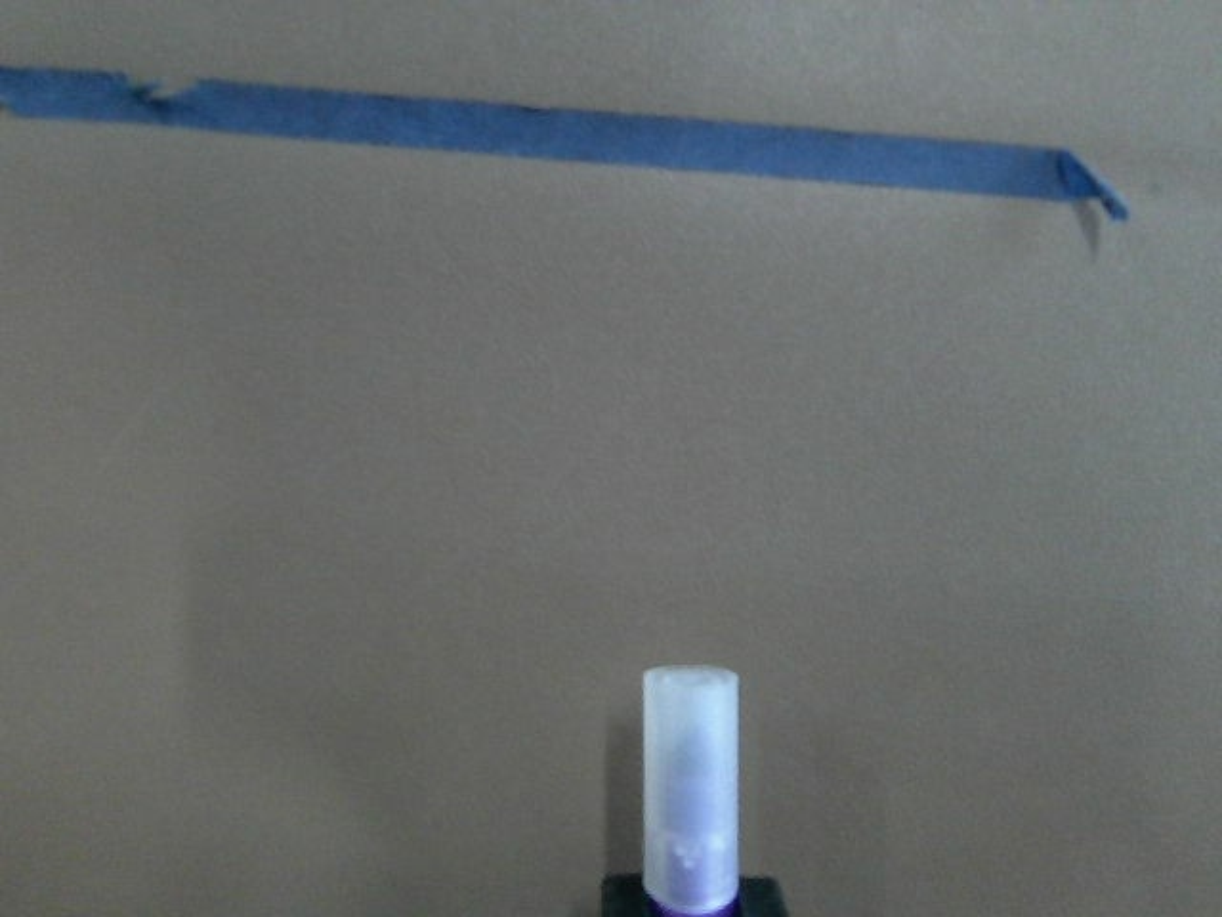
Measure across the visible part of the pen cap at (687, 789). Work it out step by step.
Actual size ≈ 1.4 cm
Endpoints: (644, 789), (736, 789)
Size in the image = 736 − 644 = 92 px
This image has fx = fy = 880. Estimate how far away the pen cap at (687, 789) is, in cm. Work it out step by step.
Distance from the camera = focal length × actual size ÷ size in the image = 880 × 1.4 ÷ 92 = 13.4 cm
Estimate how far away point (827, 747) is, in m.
0.18
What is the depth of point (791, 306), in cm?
18.3
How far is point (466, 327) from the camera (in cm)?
18.4
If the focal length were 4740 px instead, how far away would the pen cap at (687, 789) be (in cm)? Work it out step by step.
Distance from the camera = focal length × actual size ÷ size in the image = 4740 × 1.4 ÷ 92 = 72.1 cm
